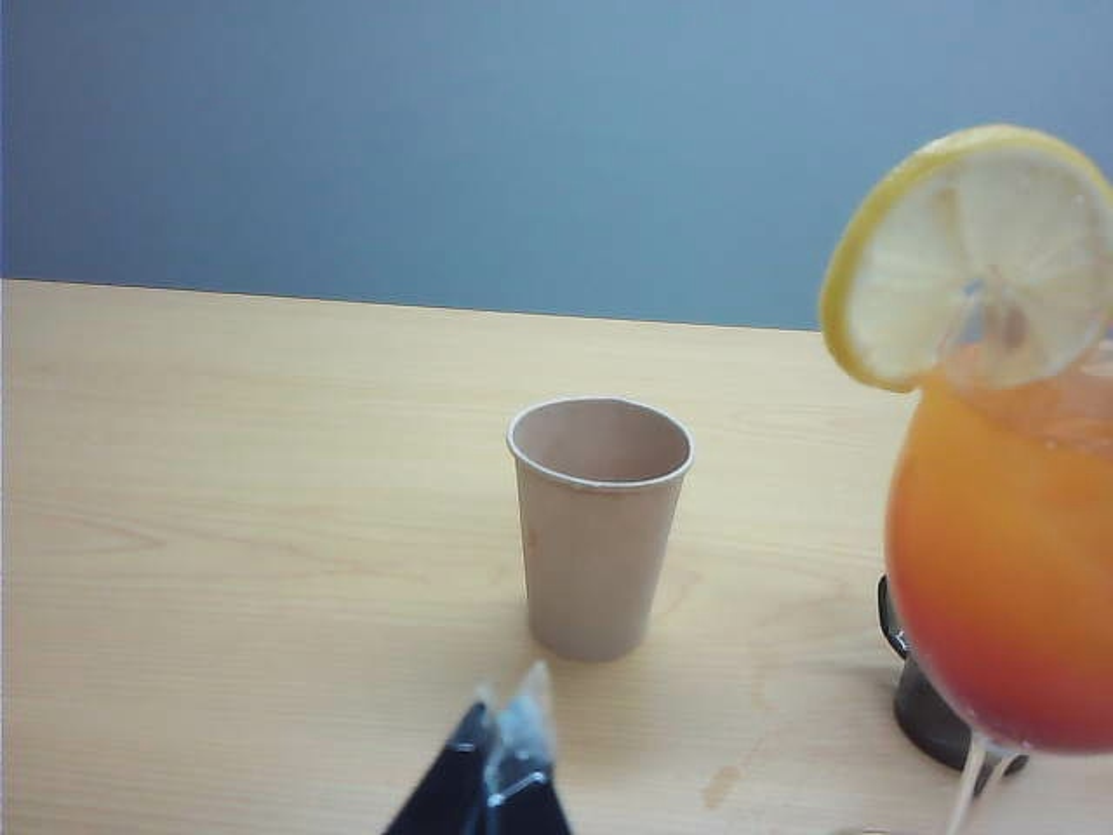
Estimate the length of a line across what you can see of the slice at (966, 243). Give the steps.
Physical size ≈ 4.0 cm
Opposite edges: (966, 131), (966, 345)
Size in pixels = 345 - 131 = 214 px
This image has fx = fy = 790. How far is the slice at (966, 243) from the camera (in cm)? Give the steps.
Distance from the camera = focal length * physical size / size in pixels = 790 * 4.0 / 214 = 14.8 cm
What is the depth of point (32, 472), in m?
0.447
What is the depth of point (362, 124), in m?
0.658
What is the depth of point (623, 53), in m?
0.619
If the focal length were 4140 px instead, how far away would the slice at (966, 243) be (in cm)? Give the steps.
Distance from the camera = focal length * physical size / size in pixels = 4140 * 4.0 / 214 = 77.4 cm
